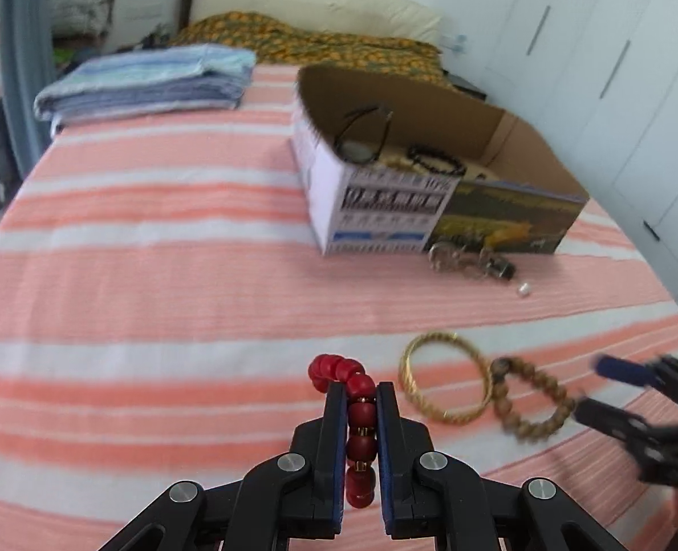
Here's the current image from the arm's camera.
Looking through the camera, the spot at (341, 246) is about 26.4 cm away.
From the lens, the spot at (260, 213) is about 28.4 cm away.
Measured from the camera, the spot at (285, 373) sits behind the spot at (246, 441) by 3.2 cm.
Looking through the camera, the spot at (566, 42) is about 161.5 cm away.
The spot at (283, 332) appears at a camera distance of 21.3 cm.
